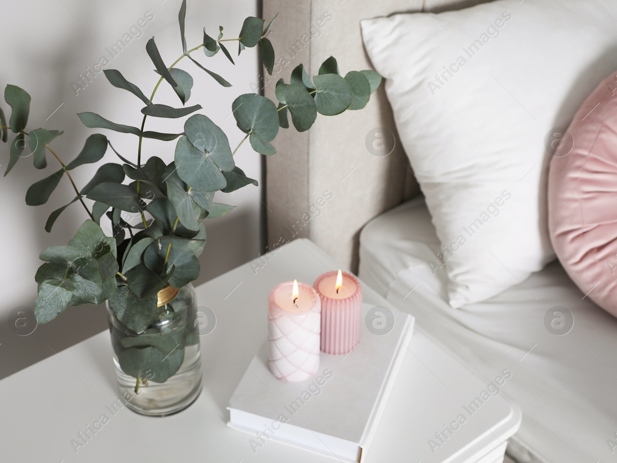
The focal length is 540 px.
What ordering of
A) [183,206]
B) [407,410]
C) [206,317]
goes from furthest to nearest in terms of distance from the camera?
[206,317]
[407,410]
[183,206]

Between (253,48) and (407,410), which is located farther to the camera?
(253,48)

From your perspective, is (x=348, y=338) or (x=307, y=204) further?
(x=307, y=204)

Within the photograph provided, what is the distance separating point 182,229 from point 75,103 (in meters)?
0.33

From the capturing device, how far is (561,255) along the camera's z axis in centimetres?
86

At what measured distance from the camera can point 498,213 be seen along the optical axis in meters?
0.88

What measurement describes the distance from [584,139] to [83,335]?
0.88 metres

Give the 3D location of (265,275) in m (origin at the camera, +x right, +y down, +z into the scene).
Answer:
(-0.07, 0.07, 0.88)

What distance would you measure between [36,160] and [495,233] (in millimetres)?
690

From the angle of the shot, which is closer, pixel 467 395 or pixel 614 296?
pixel 467 395

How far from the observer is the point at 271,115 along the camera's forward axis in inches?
20.1

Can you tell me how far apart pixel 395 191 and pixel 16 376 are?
755 millimetres

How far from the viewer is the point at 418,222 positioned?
1.08 meters

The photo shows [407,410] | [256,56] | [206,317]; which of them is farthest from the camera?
[256,56]

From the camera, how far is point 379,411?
0.63 m

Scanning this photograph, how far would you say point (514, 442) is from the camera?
0.78 meters

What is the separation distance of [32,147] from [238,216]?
609 mm

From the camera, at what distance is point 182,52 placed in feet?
2.74

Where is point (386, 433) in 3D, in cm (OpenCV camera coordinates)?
(9, 24, 64)

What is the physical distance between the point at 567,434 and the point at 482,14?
0.67 metres

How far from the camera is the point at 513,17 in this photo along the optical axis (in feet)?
2.99

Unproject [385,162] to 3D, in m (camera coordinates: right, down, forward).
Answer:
(0.15, -0.14, 1.06)

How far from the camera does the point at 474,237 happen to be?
900 mm
